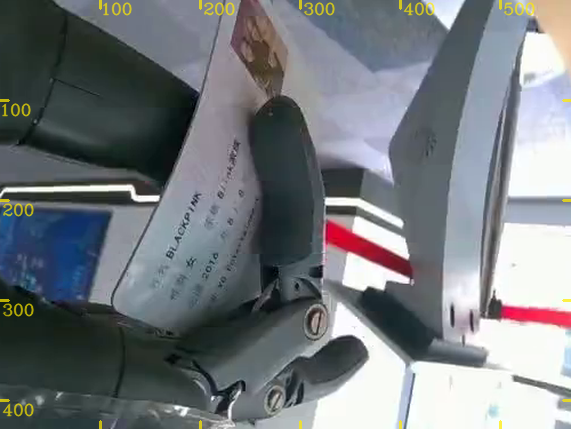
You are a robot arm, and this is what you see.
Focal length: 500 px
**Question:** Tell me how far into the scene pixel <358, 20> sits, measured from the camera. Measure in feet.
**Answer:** Its depth is about 5.5 feet.

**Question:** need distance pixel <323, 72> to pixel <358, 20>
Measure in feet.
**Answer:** Somewhere around 1.4 feet.

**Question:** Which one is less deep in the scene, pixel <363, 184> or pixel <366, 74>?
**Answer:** Pixel <366, 74> sits closer.

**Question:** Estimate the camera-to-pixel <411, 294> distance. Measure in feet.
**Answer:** The camera is 3.8 feet from pixel <411, 294>.

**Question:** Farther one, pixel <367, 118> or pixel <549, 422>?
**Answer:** I think pixel <549, 422>.

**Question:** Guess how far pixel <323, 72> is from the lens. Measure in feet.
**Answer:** That's 6.9 feet.

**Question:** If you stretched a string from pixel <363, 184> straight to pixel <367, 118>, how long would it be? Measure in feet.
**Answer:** Approximately 2.6 feet.

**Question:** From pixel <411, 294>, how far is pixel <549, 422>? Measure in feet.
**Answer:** It comes to 8.1 feet.

